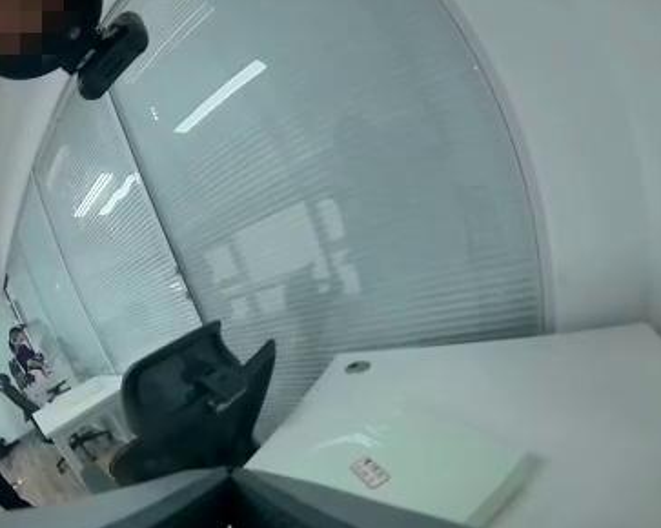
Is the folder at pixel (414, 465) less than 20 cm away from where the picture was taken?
No
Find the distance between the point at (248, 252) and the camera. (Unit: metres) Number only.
0.837
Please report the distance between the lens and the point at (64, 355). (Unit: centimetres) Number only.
163.2
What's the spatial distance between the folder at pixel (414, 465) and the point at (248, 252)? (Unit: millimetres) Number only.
707
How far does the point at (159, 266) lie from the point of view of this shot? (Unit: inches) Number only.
37.9
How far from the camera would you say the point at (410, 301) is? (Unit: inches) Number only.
28.6
